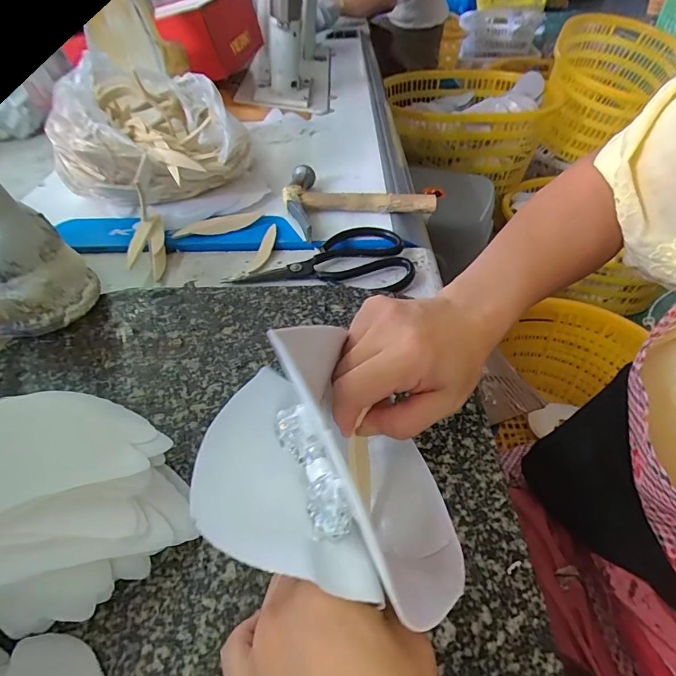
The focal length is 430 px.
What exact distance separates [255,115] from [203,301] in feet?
1.67

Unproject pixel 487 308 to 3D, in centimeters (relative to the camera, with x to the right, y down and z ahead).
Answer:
(8.9, -1.8, 25.5)

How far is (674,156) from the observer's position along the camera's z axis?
0.823 feet

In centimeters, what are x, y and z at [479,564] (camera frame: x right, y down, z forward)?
(7.6, 12.2, 23.0)

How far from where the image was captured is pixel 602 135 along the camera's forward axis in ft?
4.50

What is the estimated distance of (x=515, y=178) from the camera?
1.42 m

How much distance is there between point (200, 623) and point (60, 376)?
0.22m

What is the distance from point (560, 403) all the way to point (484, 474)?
3.372 ft

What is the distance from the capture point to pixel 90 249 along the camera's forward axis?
0.48 meters

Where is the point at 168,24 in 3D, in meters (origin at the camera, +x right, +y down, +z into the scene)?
(-0.274, -0.506, 0.690)

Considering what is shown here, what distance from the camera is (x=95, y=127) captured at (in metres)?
0.44

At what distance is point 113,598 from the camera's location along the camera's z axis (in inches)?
8.67

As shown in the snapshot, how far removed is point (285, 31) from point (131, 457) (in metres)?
0.78

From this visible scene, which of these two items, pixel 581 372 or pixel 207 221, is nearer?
pixel 207 221

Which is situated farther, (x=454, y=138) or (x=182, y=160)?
(x=454, y=138)

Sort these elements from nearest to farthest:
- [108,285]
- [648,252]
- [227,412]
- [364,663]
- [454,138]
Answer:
[364,663] → [227,412] → [648,252] → [108,285] → [454,138]

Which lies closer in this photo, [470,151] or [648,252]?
[648,252]

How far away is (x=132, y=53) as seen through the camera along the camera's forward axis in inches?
26.82

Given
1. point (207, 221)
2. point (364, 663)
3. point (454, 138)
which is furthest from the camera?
point (454, 138)

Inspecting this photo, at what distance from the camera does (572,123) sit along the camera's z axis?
56.23 inches

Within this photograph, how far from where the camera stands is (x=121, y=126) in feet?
1.72

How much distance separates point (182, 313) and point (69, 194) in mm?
299

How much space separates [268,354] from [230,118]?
1.174ft
